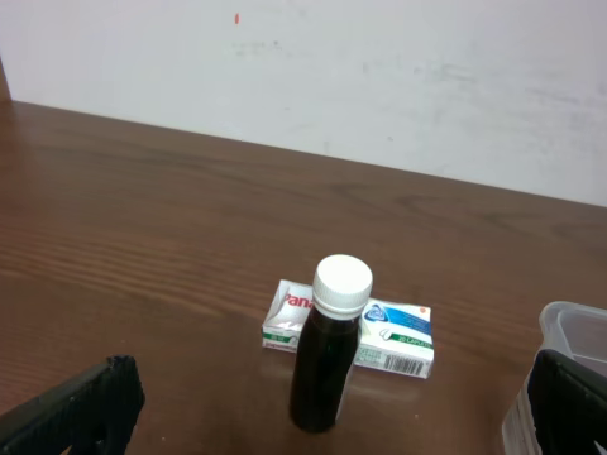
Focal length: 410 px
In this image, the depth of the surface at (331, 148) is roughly 24.2 inches.
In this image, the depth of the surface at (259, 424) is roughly 10.0 inches.
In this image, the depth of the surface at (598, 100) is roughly 20.1 inches.
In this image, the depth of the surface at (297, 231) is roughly 17.3 inches.
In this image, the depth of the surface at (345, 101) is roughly 22.7 inches.
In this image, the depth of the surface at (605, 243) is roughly 19.4 inches.
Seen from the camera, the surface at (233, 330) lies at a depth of 12.5 inches.
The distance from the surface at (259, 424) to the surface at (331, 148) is 17.3 inches.
